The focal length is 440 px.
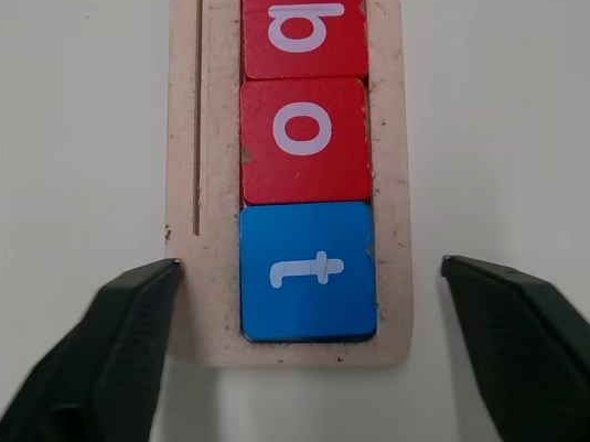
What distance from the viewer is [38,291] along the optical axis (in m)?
0.125

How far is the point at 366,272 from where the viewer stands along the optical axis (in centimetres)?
10.5

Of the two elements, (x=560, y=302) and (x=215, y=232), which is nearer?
(x=560, y=302)

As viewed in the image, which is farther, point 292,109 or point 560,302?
point 292,109

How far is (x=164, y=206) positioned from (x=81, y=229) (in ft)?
0.090

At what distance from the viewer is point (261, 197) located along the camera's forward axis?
10.8cm

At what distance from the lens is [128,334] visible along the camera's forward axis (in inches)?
2.66

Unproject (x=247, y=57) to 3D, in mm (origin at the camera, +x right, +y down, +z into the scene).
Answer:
(-13, -44, 117)

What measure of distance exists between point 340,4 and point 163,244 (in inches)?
3.21

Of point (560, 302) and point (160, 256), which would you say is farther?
point (160, 256)

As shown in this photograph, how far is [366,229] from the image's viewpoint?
0.106 m

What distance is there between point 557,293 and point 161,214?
95 millimetres

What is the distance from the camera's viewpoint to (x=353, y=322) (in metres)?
0.103

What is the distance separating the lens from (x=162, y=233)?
0.121m

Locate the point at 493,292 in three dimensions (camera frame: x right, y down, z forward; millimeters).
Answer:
(37, 14, 84)

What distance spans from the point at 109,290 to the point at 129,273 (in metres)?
0.013

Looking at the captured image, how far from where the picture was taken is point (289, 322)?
0.103 metres

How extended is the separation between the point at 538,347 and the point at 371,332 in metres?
0.039

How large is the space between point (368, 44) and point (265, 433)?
4.38 inches

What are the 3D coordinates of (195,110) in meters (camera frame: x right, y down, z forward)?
(-0.028, -0.031, 0.120)

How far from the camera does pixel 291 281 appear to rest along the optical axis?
104 millimetres
